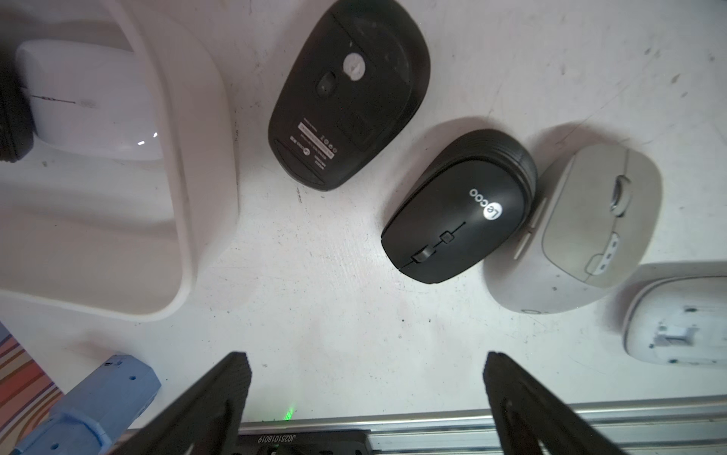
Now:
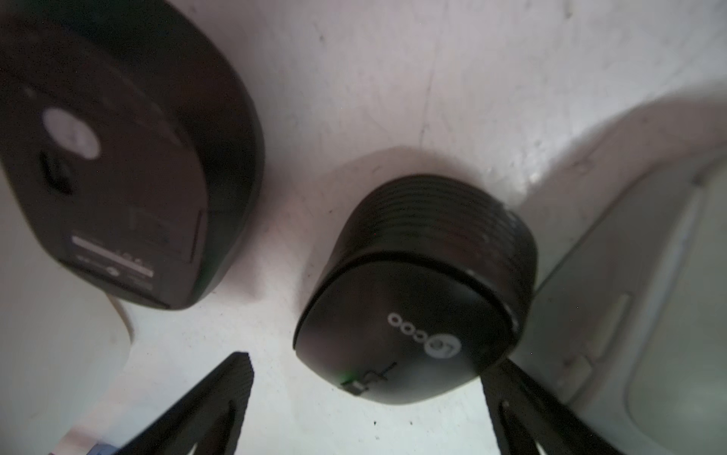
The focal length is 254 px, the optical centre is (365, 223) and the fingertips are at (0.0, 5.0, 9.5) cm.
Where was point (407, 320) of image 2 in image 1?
[480, 193]
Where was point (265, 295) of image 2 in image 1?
[361, 204]
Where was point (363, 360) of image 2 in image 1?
[440, 227]
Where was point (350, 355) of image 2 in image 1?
[431, 226]
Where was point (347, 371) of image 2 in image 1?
[422, 241]
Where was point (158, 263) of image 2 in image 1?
[342, 149]
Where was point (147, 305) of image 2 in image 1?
[307, 181]
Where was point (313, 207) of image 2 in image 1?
[416, 145]
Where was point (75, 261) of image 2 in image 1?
[286, 140]
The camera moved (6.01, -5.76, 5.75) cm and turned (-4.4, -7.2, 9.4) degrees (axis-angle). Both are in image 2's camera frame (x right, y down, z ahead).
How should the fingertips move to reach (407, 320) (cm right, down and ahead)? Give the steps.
In image 1: (480, 193)
Lens distortion: small
Corrected for the turn = (480, 193) rotated by (4.4, 7.2, -9.4) degrees = (514, 147)
Disparity in y = 147 − 320 = -173 px
Pixels from centre = 147 − 223 = -76 px
Depth = (focal length × move down − pixels from centre × move ahead) ÷ disparity = (254 × (-5.76) − (-76) × 5.75) ÷ (-173) = (-1463.04 − (-437)) ÷ (-173) = -1026.04 ÷ (-173) = 5.9 cm
Right of the camera ≈ 1.0 cm
Down from the camera ≈ 2.1 cm
Offset = (right, down, depth) − fingertips = (1.0, 2.1, 5.9) − (0.0, 5.0, 9.5) = (1.0, -2.9, -3.6) cm
Between the fingers? no
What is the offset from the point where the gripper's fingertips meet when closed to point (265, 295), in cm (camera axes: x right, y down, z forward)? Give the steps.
In image 1: (361, 204)
Lens distortion: small
Corrected for the turn = (361, 204) rotated by (4.4, 7.2, -9.4) degrees = (388, 182)
Disparity in x = 388 − 265 = 123 px
Pixels from centre = 388 − 365 = 23 px
Depth = (focal length × move right − pixels from centre × move ahead) ÷ disparity = (254 × 6.01 − 23 × 5.75) ÷ 123 = (1526.54 − 132.25) ÷ 123 = 1394.29 ÷ 123 = 11.3 cm
Right of the camera ≈ -4.5 cm
Down from the camera ≈ 3.0 cm
Offset = (right, down, depth) − fingertips = (-4.5, 3.0, 11.3) − (0.0, 5.0, 9.5) = (-4.5, -2.0, 1.8) cm
Between the fingers? no
